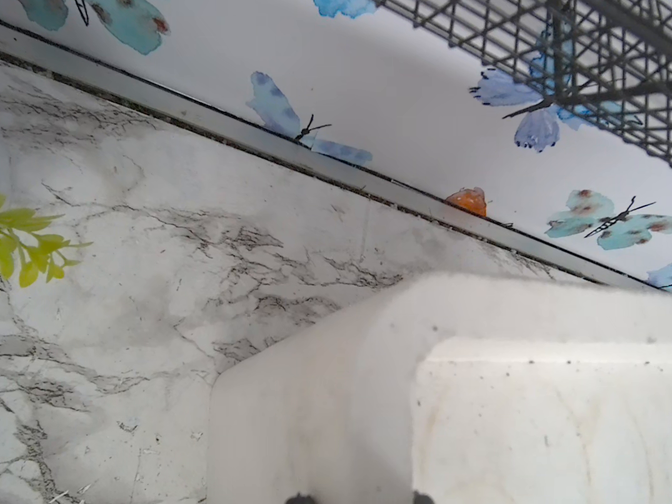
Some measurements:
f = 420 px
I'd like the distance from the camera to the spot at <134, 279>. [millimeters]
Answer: The spot at <134, 279> sits 324mm from the camera.
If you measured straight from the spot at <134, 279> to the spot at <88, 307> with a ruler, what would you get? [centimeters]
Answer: In the real scene, the spot at <134, 279> and the spot at <88, 307> are separated by 4cm, point to point.
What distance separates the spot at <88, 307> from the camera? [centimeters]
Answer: The distance between the lens and the spot at <88, 307> is 31cm.
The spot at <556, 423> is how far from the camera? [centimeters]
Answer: The camera is separated from the spot at <556, 423> by 16cm.
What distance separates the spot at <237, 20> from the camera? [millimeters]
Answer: The estimated depth of the spot at <237, 20> from the camera is 322mm.
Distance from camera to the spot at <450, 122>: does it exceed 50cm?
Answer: no
